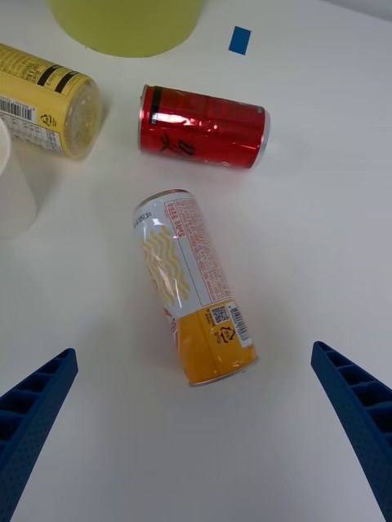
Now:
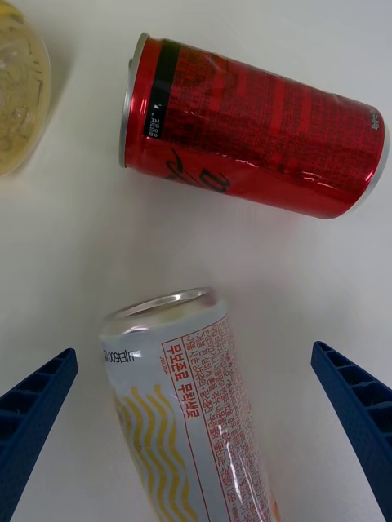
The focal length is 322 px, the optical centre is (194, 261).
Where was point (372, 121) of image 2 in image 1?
[258, 110]
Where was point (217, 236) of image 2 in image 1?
[194, 187]
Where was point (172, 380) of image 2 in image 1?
[170, 220]
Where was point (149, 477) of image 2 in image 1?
[163, 277]
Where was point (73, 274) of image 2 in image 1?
[115, 209]
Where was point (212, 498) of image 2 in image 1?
[196, 276]
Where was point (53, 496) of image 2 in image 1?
[108, 333]
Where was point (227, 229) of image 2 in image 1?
[200, 183]
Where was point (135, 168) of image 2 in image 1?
[146, 147]
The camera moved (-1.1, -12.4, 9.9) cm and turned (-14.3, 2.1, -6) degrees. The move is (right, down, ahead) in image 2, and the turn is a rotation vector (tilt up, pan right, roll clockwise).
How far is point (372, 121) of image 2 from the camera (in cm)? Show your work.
In image 1: (258, 110)
Lens distortion: small
With the camera's turn undone = (258, 110) rotated by (14.3, -2.1, 6) degrees = (278, 7)
Shift in y = 7 - 121 = -114 px
Pixels from centre = 7 - 261 = -254 px
Depth = (focal length * move down - pixels from centre * move ahead) / shift = (322 * (-12.4) - (-254) * 9.9) / (-114) = (-3992.8 - (-2514.6)) / (-114) = -1478.2 / (-114) = 13.0 cm
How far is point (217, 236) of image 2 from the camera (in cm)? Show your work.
In image 1: (194, 187)
Lens distortion: small
With the camera's turn undone = (194, 187) rotated by (14.3, -2.1, 6) degrees = (195, 95)
Shift in y = 95 - 236 = -141 px
Pixels from centre = 95 - 261 = -166 px
Depth = (focal length * move down - pixels from centre * move ahead) / shift = (322 * (-12.4) - (-166) * 9.9) / (-141) = (-3992.8 - (-1643.4)) / (-141) = -2349.4 / (-141) = 16.7 cm
